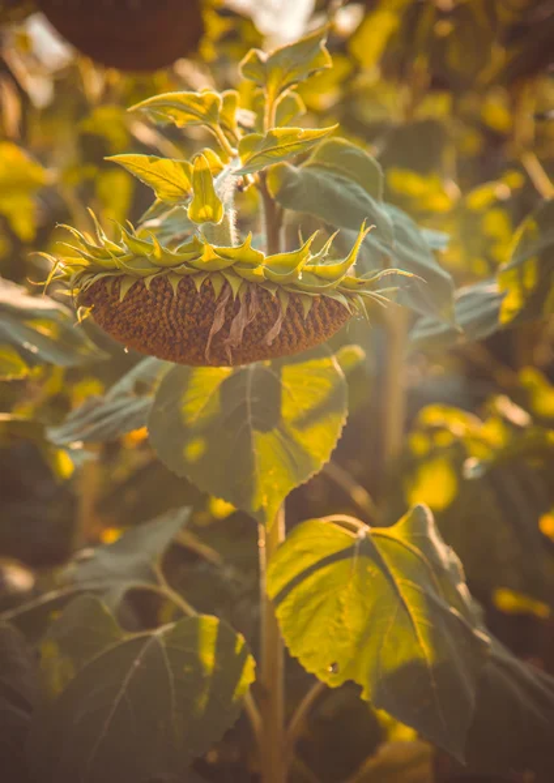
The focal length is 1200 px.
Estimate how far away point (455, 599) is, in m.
0.844
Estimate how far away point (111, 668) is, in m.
0.858
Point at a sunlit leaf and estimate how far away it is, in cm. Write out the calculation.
Position in the image: (383, 619)
Edges: (297, 527), (472, 715)
Span in pixels = √((472 - 297)² + (715 - 527)²) = 257 px
Real span ≈ 17.5 cm
Distance from the camera = focal length · real span / span in pixels = 1200 · 17.5 / 257 = 81.7 cm
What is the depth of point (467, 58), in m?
1.317
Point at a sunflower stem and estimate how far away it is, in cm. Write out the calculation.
Position in the image: (271, 663)
Edges: (273, 781), (281, 506)
Span in pixels = √((281 - 273)² + (781 - 506)²) = 275 px
Real span ≈ 20.5 cm
Distance from the camera = focal length · real span / span in pixels = 1200 · 20.5 / 275 = 89.5 cm
